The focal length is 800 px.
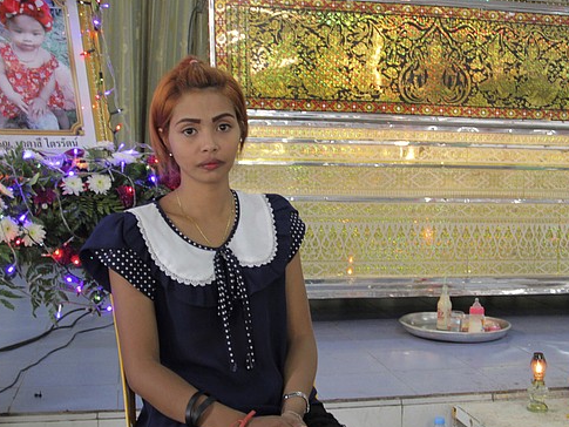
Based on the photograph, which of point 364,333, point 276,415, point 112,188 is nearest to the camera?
point 276,415

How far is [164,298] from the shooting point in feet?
5.73

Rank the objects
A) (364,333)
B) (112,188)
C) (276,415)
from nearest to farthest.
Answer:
1. (276,415)
2. (112,188)
3. (364,333)

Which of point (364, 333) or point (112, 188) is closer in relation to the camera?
point (112, 188)

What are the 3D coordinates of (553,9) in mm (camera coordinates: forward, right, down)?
(4300, 1477, -1120)

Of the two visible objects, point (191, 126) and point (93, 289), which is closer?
point (191, 126)

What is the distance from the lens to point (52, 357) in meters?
3.34

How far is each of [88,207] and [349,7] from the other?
243 centimetres

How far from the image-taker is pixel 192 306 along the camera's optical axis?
5.70ft

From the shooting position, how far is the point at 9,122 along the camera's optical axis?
2443 millimetres

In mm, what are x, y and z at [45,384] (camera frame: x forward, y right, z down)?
(2925, -844, 603)

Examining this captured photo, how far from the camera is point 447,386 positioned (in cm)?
289

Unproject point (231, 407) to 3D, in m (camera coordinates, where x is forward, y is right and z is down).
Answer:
(1.72, -0.11, 0.41)

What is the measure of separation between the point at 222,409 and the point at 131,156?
86 centimetres

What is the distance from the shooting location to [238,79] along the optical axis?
4089 mm

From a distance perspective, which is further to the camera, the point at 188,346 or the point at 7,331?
the point at 7,331

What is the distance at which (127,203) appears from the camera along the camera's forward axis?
2196 millimetres

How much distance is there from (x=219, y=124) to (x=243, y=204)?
8.5 inches

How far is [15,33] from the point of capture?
8.12ft

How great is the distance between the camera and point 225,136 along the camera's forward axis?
1777 mm

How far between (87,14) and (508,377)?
78.3 inches

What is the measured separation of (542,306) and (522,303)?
0.14 metres

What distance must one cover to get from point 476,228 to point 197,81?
2.58 metres
